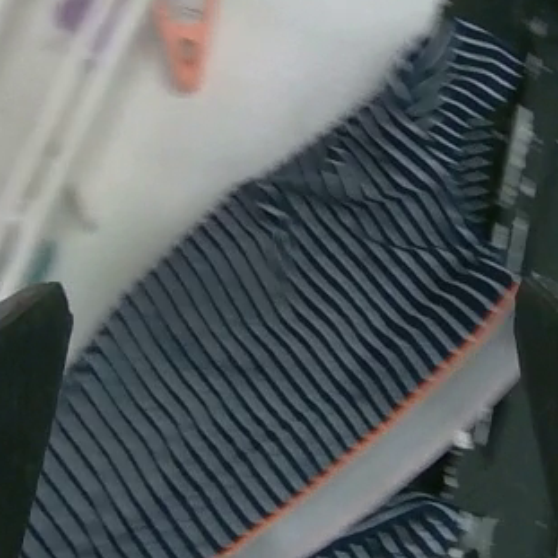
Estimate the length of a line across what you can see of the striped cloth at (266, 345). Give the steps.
Physical size ≈ 10.2 cm
Endpoints: (176, 247), (359, 447)
Apparent size = √((359 - 176)² + (447 - 247)²) = 271 px
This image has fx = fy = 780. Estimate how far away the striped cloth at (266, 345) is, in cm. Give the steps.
Depth = focal length · physical size / apparent size = 780 · 10.2 / 271 = 29.4 cm
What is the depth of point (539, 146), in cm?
33.9
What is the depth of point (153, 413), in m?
0.281
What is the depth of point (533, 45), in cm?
35.3
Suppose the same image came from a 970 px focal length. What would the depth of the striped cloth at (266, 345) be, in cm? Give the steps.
Depth = focal length · physical size / apparent size = 970 · 10.2 / 271 = 36.5 cm
